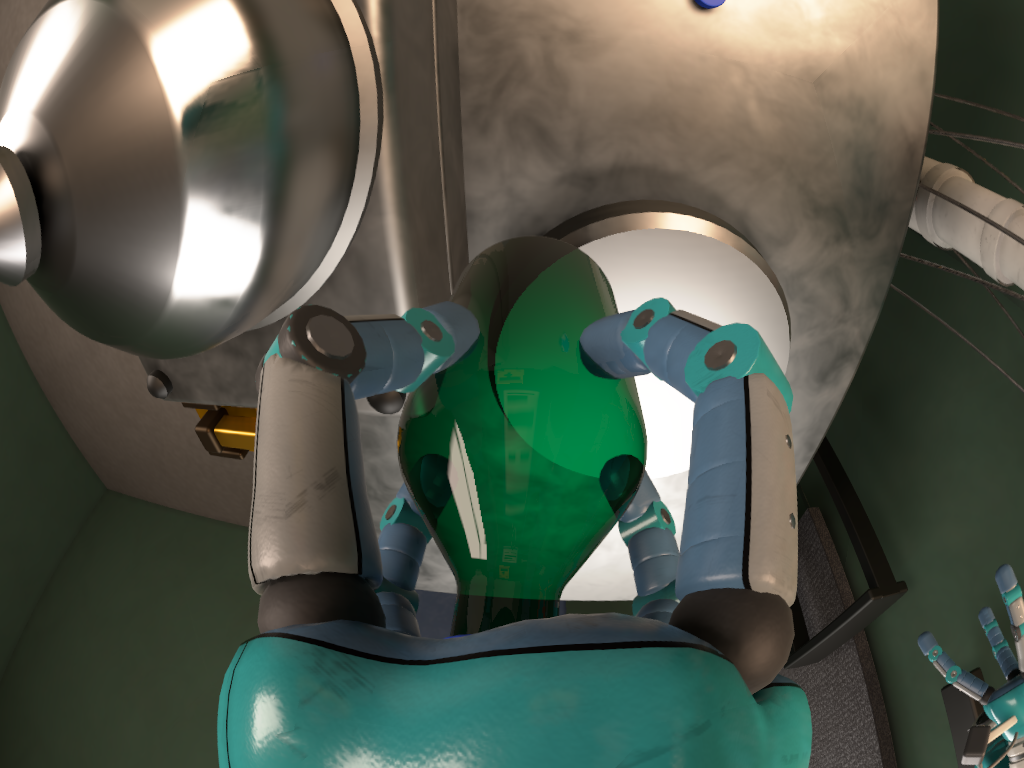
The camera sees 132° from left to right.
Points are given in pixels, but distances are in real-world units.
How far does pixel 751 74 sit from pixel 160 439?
2.903 metres

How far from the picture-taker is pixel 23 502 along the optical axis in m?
1.681

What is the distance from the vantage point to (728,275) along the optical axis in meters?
0.337

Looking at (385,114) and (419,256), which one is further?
(419,256)

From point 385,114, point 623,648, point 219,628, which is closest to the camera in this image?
point 623,648

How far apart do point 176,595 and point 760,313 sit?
3.110 metres

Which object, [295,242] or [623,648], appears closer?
[623,648]

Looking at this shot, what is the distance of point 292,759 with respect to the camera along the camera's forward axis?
2.5cm

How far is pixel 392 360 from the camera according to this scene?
0.079m

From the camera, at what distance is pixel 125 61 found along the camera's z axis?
0.078 meters

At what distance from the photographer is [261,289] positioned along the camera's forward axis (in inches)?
6.52

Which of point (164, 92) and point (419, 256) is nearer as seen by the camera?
point (164, 92)

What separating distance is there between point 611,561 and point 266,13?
78.9 centimetres

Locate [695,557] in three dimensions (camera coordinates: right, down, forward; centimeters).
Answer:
(2.2, 2.1, 4.7)

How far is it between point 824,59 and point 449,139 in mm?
341

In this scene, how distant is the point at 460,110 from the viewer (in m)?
0.307

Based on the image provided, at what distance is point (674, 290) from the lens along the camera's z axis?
0.351 metres

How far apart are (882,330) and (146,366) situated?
5.914 ft

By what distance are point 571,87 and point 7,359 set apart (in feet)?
12.127

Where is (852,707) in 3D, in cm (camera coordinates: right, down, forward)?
(111.9, 106.3, 87.8)

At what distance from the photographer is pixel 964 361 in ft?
2.522

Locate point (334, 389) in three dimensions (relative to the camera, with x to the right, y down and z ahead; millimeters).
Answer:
(-26, 1, 61)

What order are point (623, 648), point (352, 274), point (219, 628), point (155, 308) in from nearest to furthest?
point (623, 648)
point (155, 308)
point (352, 274)
point (219, 628)
